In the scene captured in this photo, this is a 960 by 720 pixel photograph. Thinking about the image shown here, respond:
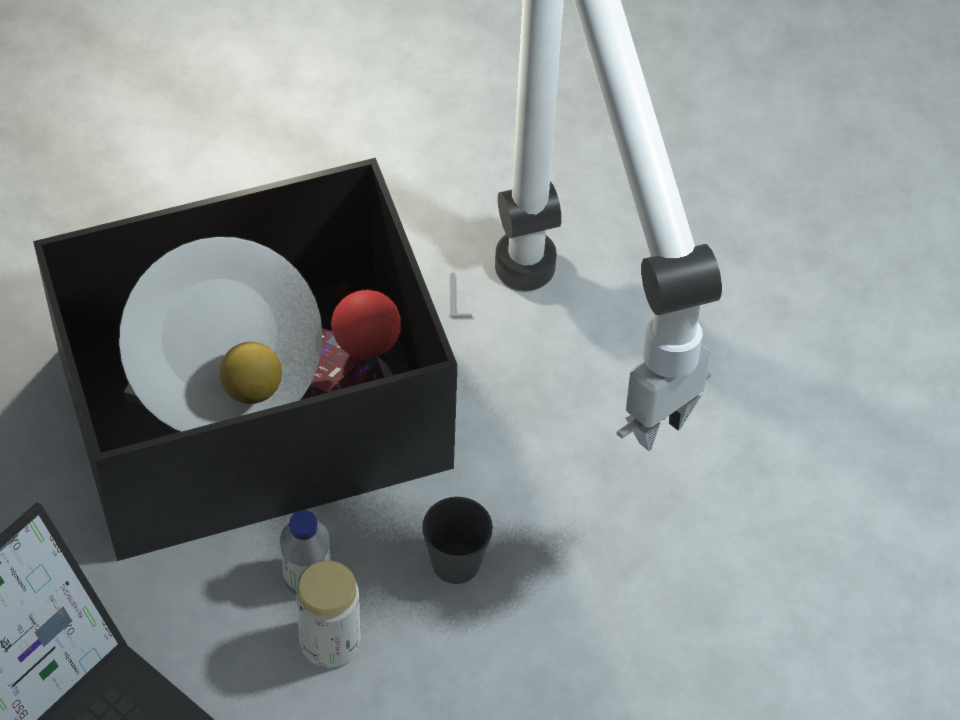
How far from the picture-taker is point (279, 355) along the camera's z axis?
2.521m

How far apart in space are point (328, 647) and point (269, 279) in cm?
41.5

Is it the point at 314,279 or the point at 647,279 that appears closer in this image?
the point at 647,279

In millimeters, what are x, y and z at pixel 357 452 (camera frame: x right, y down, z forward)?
(-137, 104, 2508)

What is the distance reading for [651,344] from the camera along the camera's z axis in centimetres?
221.7

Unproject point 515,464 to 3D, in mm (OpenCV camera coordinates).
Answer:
(41, 122, 2616)

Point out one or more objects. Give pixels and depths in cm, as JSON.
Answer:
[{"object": "jar", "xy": [328, 613], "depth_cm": 235.7}, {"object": "bottle", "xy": [302, 546], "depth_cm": 243.1}]

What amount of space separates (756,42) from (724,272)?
38.5 cm

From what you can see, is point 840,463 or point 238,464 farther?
point 840,463

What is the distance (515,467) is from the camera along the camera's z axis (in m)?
2.613

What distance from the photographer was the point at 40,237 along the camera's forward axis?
277.7cm

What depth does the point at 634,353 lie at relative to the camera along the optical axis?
2707 mm

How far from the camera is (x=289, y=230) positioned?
2628 millimetres

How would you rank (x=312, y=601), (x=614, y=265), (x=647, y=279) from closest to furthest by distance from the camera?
(x=647, y=279) < (x=312, y=601) < (x=614, y=265)

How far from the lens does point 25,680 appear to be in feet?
7.794

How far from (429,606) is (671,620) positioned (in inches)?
10.68

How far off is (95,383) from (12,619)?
1.306 ft

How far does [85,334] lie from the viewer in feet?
8.738
